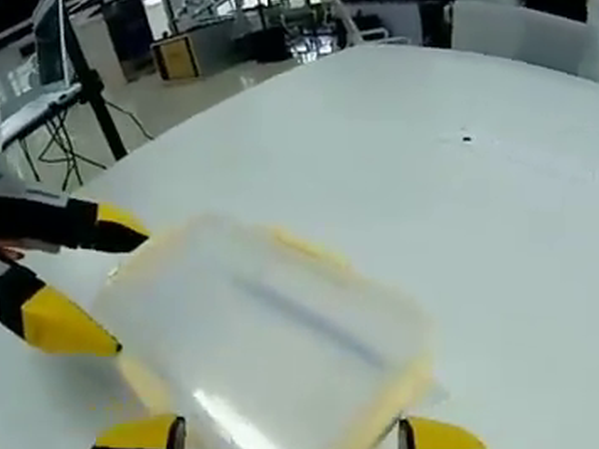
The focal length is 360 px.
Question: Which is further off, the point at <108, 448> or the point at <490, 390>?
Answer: the point at <490, 390>

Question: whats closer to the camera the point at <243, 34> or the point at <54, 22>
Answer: the point at <54, 22>

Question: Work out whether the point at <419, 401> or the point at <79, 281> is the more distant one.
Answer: the point at <79, 281>

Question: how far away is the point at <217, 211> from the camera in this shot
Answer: 0.355 metres

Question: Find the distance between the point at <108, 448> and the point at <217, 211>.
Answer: 0.296 metres

